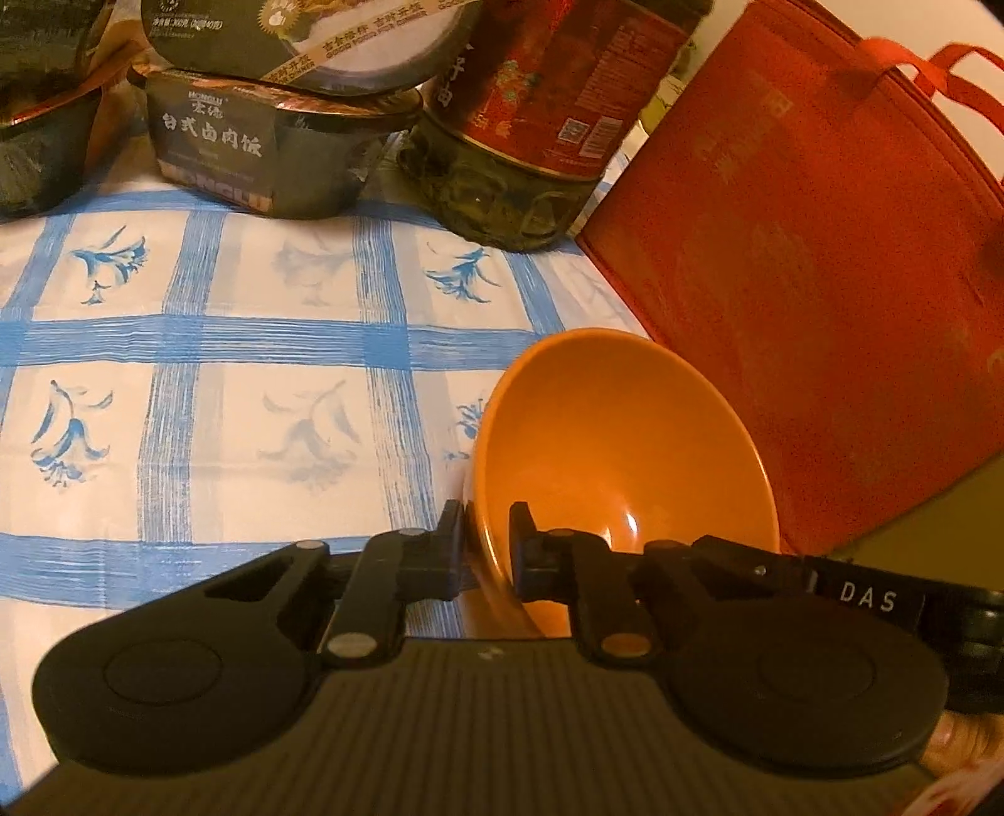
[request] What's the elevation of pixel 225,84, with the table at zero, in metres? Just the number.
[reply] 0.086
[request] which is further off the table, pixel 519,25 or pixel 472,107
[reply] pixel 519,25
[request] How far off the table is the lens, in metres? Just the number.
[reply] 0.194
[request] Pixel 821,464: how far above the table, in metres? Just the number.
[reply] 0.062
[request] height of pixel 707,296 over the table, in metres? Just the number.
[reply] 0.061
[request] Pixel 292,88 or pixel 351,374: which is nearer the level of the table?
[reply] pixel 351,374
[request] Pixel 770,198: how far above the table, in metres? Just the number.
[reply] 0.144
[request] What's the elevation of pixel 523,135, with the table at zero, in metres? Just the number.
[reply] 0.085
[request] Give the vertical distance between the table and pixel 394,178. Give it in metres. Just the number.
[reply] 0.000
